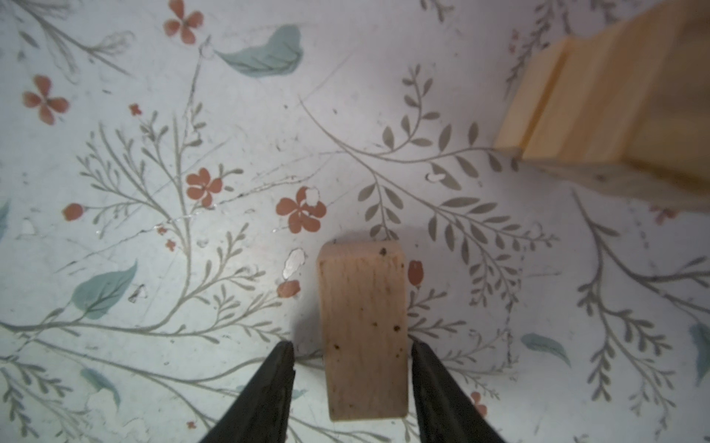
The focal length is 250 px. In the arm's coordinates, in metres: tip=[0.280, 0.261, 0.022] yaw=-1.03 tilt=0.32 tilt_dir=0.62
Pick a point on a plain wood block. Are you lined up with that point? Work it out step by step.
Plain wood block: at (362, 329)
Going straight down, the gripper lands at: (349, 357)
Error right in the image ≈ 0.005 m
Error up in the image ≈ 0.016 m
Image right, in the arm's axes = (cos(yaw), sin(yaw)) = (cos(-1.03), sin(-1.03)) = (0.515, -0.857)
Image up, in the arm's axes = (-sin(yaw), cos(yaw)) = (0.857, 0.515)
Move = error right × image right + error up × image up = 0.005 × (0.515, -0.857) + 0.016 × (0.857, 0.515) = (0.016, 0.004) m
Target = tip + move = (0.280, 0.261) + (0.016, 0.004) = (0.296, 0.265) m
Distance to move = √(0.016² + 0.004²) = 0.016 m
Lined up (within 0.02 m)? 0.016 < 0.02, so yes
